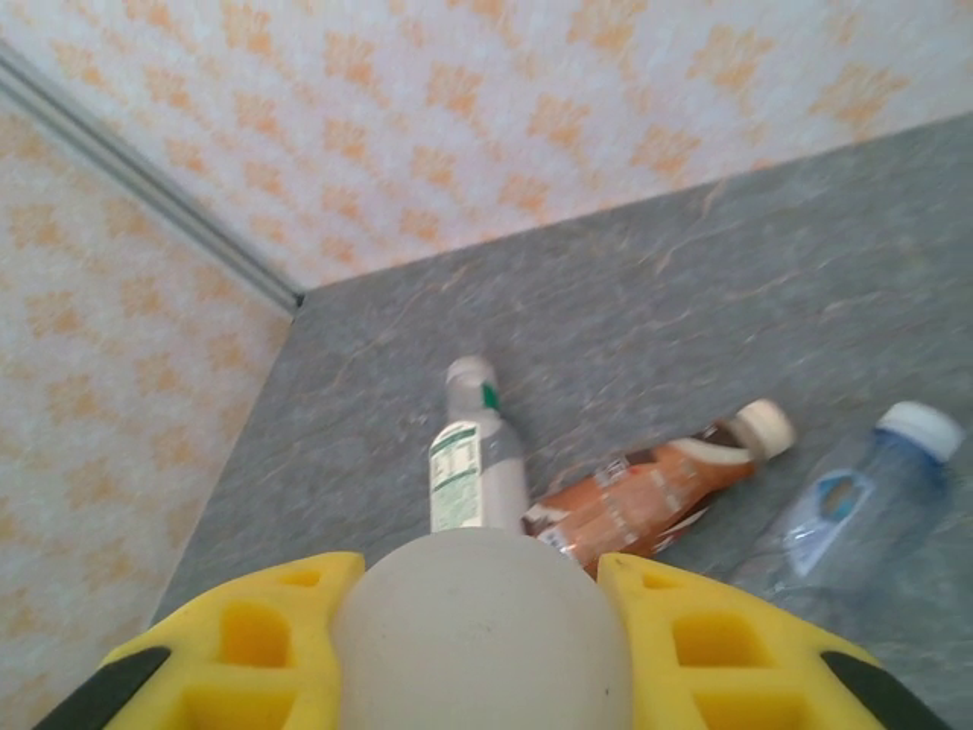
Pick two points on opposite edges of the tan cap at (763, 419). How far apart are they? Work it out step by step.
Physical size ≈ 3.1 cm
Opposite edges: (752, 403), (784, 449)
Apparent size = sqrt((784 - 752)^2 + (449 - 403)^2) = 56 px
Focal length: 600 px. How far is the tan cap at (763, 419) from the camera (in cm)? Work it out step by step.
Distance from the camera = focal length * physical size / apparent size = 600 * 3.1 / 56 = 33.2 cm
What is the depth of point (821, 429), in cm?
34.8
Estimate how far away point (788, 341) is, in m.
0.390
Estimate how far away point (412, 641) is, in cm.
6.6
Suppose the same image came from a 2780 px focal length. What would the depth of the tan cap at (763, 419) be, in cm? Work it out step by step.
Distance from the camera = focal length * physical size / apparent size = 2780 * 3.1 / 56 = 153.9 cm
